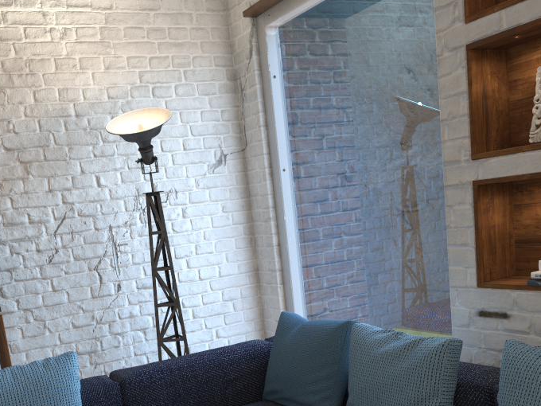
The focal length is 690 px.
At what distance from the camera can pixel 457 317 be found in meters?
2.60

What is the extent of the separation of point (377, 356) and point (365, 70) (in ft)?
4.93

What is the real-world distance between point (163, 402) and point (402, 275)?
1254 millimetres

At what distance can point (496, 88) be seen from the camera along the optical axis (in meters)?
2.56

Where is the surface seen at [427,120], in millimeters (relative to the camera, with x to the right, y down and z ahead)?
(652, -328, 3081)

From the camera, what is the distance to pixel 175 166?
406cm

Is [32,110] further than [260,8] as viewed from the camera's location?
No

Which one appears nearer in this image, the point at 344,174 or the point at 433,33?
the point at 433,33

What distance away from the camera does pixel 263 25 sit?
13.3 ft

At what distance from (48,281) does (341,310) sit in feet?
5.18

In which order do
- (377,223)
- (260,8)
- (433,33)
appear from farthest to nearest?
(260,8) → (377,223) → (433,33)

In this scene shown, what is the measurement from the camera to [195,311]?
4060 mm

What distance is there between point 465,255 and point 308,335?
0.69m

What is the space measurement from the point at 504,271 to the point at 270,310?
1873 mm

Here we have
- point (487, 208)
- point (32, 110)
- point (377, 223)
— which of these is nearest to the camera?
point (487, 208)

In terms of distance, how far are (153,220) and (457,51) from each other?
6.59 feet

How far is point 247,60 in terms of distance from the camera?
4156 mm

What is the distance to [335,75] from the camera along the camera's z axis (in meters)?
3.62

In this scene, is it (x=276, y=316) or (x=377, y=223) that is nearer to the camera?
(x=377, y=223)

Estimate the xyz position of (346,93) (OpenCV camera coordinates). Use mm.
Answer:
(360, -506, 3550)

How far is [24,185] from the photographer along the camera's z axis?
3637mm

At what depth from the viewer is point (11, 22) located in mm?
3684

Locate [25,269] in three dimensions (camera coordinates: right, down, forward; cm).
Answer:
(-129, 34, 360)
